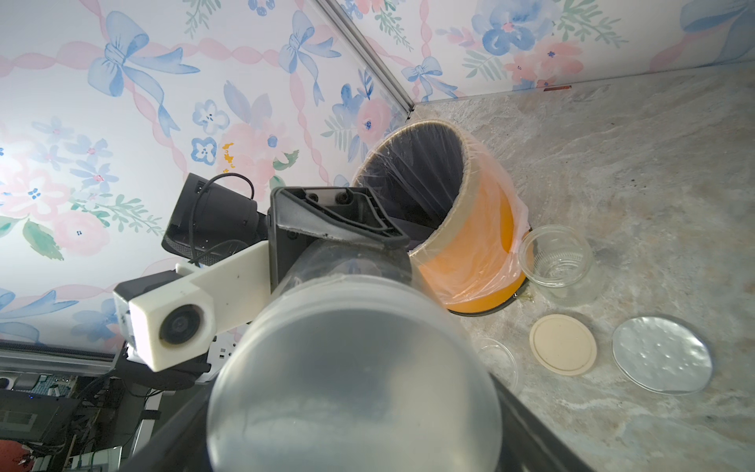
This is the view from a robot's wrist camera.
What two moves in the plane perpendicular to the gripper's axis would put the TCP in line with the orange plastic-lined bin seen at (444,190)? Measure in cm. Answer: To line the gripper up with the orange plastic-lined bin seen at (444,190) in its own frame, it should move 14.8 cm to the right and 5.8 cm down.
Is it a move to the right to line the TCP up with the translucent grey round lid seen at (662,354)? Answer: Yes.
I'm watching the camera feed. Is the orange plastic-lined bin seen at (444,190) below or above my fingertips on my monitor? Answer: The orange plastic-lined bin seen at (444,190) appears above the fingertips in the picture.
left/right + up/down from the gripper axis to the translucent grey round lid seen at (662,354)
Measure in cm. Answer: Go 37.0 cm to the right and 18.0 cm down.
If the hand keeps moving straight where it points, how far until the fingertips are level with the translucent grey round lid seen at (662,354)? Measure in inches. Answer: Approx. 6.8 in.
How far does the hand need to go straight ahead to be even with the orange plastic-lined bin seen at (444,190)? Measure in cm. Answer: Looks like 40.4 cm.
